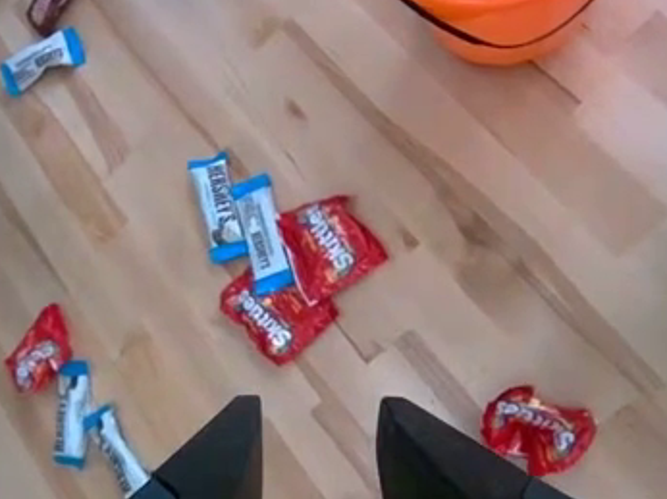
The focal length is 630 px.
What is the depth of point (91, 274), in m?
0.569
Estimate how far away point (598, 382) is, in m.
0.410
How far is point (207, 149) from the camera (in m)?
0.538
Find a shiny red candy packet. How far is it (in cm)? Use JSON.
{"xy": [542, 432], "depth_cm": 40.3}
